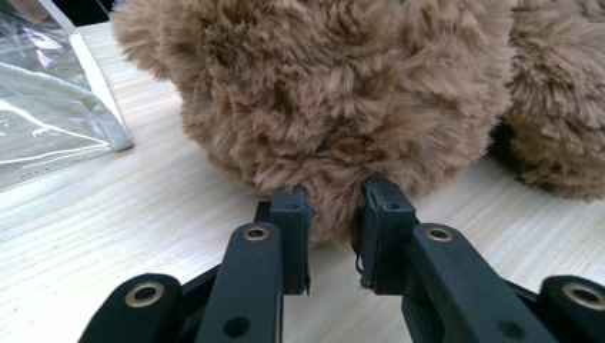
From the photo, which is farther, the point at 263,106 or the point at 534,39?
the point at 534,39

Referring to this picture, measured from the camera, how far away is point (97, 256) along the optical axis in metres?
0.135

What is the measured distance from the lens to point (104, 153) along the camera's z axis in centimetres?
18.1

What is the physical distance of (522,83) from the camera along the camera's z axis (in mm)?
141

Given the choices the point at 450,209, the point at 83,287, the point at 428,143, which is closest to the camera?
the point at 428,143

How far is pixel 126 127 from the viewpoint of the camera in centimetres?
19.9

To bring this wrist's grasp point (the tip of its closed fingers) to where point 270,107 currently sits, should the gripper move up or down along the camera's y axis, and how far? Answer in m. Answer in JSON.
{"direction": "up", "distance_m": 0.024}

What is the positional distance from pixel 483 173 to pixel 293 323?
0.134 meters

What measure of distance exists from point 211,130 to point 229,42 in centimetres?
2.7

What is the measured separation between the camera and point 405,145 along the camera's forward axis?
0.089 m

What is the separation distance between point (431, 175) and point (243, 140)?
0.194 ft

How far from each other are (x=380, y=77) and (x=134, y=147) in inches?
6.36

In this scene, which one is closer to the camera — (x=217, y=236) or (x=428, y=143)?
(x=428, y=143)

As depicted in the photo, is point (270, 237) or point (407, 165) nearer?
point (270, 237)

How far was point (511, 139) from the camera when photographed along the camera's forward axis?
167mm

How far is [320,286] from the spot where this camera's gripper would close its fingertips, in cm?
4.3

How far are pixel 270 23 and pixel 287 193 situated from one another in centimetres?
4.4

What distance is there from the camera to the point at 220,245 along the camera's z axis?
14.1 cm

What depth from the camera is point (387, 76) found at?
0.079m

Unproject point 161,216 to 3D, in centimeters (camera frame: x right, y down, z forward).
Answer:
(-6.8, 2.2, 15.1)

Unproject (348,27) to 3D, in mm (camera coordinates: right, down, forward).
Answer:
(12, -35, 74)

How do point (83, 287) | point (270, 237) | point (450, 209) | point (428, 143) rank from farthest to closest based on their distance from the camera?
1. point (450, 209)
2. point (83, 287)
3. point (428, 143)
4. point (270, 237)

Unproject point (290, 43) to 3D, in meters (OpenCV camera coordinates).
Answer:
(-0.003, -0.032, 0.077)

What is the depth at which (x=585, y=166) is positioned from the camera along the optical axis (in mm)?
143

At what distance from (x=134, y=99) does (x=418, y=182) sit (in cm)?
20.9

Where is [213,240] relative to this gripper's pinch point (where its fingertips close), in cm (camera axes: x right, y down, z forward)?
(-5.1, 2.5, 2.9)

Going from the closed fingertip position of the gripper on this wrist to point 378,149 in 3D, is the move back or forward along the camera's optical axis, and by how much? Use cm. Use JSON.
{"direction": "back", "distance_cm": 2.4}
